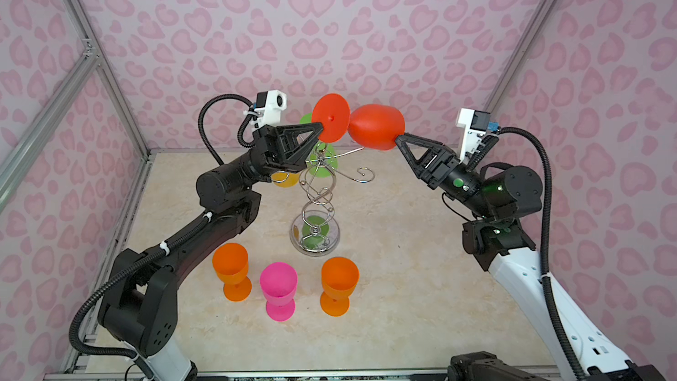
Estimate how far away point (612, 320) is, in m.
0.74
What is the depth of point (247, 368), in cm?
79.2
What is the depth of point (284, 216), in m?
1.05
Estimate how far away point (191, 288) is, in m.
0.91
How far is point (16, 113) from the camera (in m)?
0.71
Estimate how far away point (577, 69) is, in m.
0.81
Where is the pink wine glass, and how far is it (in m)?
(280, 292), 0.730 m
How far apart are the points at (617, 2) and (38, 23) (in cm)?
124.8
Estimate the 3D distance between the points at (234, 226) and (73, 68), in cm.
64.2
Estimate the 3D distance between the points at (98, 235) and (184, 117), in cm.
44.9
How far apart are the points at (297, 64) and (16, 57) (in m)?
0.67
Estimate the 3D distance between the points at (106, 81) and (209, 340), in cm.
78.4
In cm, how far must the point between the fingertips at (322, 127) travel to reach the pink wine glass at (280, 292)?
38.1
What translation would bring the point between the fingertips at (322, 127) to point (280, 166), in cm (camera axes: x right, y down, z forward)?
-6.8, 6.1, 3.4
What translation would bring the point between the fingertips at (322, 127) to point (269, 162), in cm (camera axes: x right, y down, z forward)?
-8.5, 5.5, 0.1
